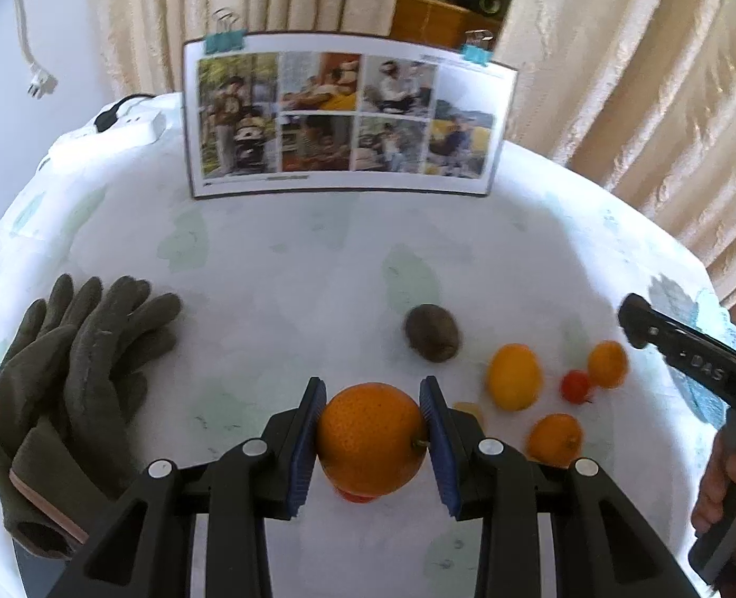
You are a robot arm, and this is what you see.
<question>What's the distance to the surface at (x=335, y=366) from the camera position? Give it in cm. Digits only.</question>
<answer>20</answer>
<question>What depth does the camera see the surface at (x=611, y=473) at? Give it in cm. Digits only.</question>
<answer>18</answer>
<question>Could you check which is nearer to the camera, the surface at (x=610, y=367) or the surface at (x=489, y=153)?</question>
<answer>surface at (x=610, y=367)</answer>
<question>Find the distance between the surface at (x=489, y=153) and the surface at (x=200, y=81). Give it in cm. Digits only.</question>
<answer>27</answer>
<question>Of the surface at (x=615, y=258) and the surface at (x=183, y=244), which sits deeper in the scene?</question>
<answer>surface at (x=615, y=258)</answer>
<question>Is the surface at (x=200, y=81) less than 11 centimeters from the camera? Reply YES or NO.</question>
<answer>NO.</answer>
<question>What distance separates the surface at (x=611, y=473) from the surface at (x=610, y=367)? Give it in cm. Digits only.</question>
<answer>9</answer>
